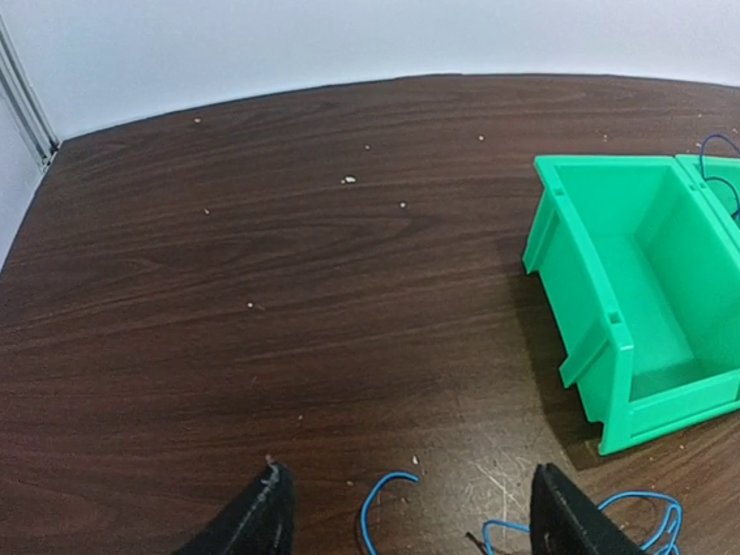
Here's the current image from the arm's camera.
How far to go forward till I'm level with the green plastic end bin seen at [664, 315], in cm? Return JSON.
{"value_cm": 18.4}
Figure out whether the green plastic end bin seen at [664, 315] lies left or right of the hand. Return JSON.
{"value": "right"}
